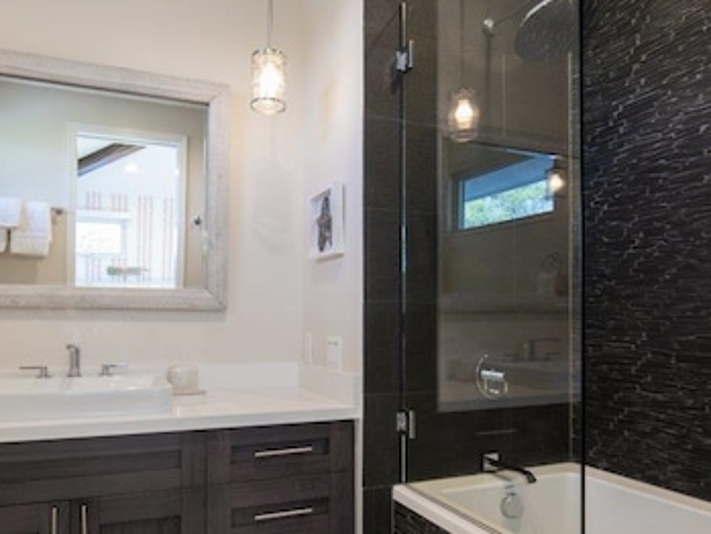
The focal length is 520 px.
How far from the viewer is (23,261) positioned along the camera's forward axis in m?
1.99

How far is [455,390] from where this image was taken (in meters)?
2.01

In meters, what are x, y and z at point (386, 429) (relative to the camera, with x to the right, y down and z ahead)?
(0.11, 0.63, 1.94)

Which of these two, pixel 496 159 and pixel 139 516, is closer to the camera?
pixel 139 516

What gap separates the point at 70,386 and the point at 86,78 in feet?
4.29

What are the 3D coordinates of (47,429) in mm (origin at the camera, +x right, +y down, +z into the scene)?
(-981, 517, 1491)

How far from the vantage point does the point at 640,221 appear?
2053 millimetres

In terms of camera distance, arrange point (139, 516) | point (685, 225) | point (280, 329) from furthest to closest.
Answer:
point (280, 329) → point (685, 225) → point (139, 516)

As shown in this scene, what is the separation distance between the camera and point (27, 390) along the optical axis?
182 cm

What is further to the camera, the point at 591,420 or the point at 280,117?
the point at 280,117

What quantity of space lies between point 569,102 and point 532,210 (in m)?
0.39

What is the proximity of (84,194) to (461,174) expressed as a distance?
1558 millimetres

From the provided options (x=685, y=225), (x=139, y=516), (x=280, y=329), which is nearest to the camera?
(x=139, y=516)

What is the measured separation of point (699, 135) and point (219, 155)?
1.83m

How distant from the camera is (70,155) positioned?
2.12 m

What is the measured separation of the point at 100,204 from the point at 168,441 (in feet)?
3.57

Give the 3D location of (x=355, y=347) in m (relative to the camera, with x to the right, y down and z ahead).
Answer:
(-0.01, 0.32, 2.01)

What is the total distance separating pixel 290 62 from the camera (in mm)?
2630

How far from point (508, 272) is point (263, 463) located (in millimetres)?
1168

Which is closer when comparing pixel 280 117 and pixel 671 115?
pixel 671 115

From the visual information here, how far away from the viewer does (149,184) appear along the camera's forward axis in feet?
7.40

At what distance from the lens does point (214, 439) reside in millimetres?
1741

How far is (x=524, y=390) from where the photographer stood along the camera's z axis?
2.03m
